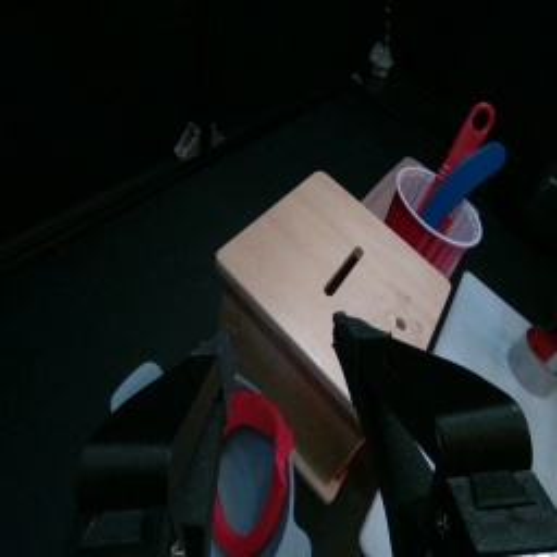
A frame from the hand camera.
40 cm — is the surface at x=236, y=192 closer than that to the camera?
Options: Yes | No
No
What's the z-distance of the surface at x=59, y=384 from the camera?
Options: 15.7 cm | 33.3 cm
33.3 cm
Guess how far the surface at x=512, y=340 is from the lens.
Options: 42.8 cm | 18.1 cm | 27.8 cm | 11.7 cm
42.8 cm
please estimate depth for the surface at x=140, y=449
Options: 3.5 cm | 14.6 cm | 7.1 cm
7.1 cm
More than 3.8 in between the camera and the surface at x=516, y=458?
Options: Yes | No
No
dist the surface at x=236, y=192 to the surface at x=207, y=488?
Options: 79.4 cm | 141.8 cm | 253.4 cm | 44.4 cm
44.4 cm
